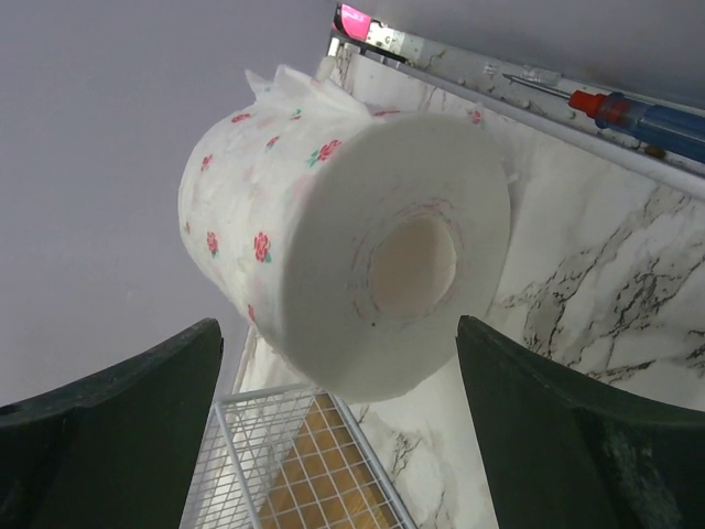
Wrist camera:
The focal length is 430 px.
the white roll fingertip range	1.4 in
